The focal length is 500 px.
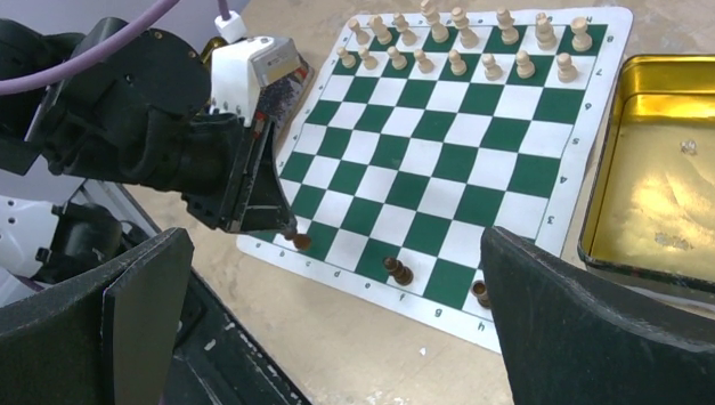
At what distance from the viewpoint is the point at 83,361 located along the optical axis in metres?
0.086

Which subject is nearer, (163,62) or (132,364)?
(132,364)

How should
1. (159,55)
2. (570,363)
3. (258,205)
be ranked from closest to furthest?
(570,363)
(159,55)
(258,205)

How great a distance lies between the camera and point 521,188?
1.409 feet

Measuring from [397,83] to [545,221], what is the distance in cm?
23.3

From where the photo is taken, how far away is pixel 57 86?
27.1cm

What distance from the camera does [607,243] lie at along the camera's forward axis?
37.6cm

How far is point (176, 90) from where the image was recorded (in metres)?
0.280

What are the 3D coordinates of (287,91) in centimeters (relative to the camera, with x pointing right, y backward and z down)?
(-8.6, -60.1, -13.6)

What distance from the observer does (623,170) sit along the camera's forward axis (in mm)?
394

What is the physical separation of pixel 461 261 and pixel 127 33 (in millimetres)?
306

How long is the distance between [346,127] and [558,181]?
240 mm

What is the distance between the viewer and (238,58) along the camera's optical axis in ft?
1.153

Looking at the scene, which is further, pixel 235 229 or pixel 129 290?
pixel 235 229

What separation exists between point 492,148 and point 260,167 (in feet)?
0.696

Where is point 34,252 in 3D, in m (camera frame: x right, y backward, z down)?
(-0.299, -0.445, 0.046)

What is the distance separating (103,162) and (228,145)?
88 millimetres

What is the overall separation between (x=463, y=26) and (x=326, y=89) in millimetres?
180

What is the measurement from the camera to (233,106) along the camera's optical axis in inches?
14.41

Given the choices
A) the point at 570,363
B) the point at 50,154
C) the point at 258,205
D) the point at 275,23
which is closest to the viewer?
the point at 570,363

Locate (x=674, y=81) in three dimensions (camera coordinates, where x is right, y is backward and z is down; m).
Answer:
(0.242, -0.380, -0.092)

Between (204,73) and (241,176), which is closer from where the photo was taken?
(204,73)

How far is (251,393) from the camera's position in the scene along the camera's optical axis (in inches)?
18.33
